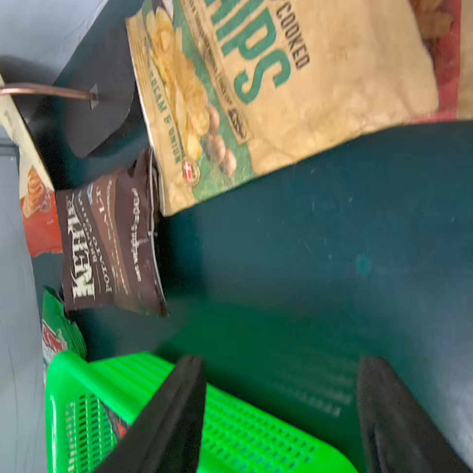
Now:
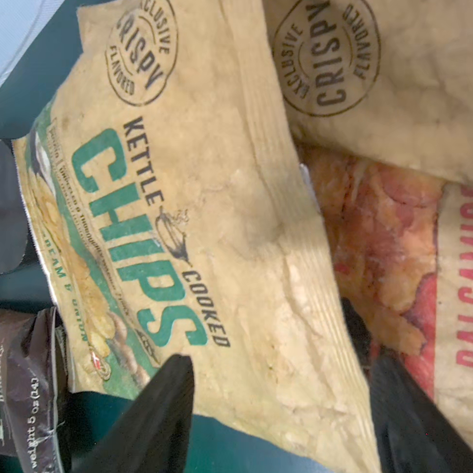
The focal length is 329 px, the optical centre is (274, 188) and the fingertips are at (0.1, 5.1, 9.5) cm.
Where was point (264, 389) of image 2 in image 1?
[335, 77]
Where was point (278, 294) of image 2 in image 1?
out of view
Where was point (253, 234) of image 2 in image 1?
out of view
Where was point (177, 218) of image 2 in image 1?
out of view
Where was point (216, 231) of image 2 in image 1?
out of view
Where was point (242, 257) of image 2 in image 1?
out of view
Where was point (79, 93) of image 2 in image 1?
out of view
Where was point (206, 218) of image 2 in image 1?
out of view
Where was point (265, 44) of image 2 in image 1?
out of view
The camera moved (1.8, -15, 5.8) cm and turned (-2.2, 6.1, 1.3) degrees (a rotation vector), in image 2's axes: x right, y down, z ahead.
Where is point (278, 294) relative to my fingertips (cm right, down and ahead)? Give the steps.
Same point in image 1: out of view, so can't triangulate
Estimated depth ≈ 12.6 cm
Right of the camera ≈ 0.2 cm
Down from the camera ≈ 3.8 cm
From the fingertips = (right, down, depth) - fingertips = (0.2, 3.8, 12.6) - (0.1, 5.1, 9.5) = (0.1, -1.3, 3.1) cm
Would closing now pinch that exact spot? no
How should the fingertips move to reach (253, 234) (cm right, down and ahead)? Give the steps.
Same point in image 1: out of view, so can't triangulate
Estimated depth ≈ 12.1 cm
Right of the camera = (x - centre x) * depth / focal length = (253 - 274) * 12.1 / 329 = -0.8 cm
Down from the camera = (y - centre y) * depth / focal length = (234 - 188) * 12.1 / 329 = 1.7 cm
From the fingertips = (right, down, depth) - fingertips = (-0.8, 1.7, 12.1) - (0.1, 5.1, 9.5) = (-0.9, -3.4, 2.6) cm
Would closing now pinch that exact spot? no
